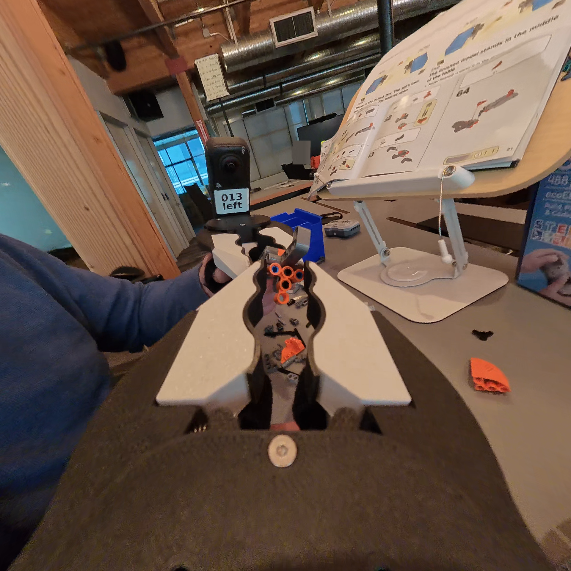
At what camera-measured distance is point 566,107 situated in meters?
0.199

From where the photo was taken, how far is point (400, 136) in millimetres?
315

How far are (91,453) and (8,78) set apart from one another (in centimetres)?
86.5

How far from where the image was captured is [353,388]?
2.59 inches

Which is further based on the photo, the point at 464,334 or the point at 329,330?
the point at 464,334

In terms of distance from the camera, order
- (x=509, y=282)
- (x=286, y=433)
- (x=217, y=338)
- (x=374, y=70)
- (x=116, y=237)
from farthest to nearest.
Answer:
(x=116, y=237), (x=374, y=70), (x=509, y=282), (x=217, y=338), (x=286, y=433)

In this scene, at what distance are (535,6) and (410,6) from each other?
549.8cm

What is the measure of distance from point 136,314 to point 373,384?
42.3 cm

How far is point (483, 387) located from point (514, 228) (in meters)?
0.405

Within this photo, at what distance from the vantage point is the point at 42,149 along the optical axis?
0.572m

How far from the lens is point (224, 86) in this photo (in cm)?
231.9

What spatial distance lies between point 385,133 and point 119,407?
1.353 feet

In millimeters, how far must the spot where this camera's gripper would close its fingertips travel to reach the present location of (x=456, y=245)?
298

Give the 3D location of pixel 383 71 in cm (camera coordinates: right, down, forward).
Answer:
(16.3, -35.7, 40.0)

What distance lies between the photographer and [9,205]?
2.379 metres

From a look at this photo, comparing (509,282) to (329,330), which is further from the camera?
(509,282)

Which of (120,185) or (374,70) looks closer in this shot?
(374,70)

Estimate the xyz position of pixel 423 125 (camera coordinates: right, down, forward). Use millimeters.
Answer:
(170, -197, 294)

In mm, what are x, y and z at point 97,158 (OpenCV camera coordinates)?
(-488, -330, 622)

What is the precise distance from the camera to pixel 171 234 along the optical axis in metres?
4.844

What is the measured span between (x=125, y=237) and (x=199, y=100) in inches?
219.92

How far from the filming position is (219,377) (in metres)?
0.068

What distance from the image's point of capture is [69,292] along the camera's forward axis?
0.330 m

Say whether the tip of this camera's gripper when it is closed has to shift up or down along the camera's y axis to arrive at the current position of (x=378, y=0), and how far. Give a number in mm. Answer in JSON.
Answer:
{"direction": "up", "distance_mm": 974}

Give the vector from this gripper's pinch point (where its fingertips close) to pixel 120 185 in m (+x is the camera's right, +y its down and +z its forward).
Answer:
(-0.475, -0.274, 0.538)

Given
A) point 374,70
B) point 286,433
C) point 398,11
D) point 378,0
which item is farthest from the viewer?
point 398,11

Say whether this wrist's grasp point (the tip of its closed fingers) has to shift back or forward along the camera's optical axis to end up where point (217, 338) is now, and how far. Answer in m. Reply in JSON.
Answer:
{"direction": "back", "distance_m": 0.072}
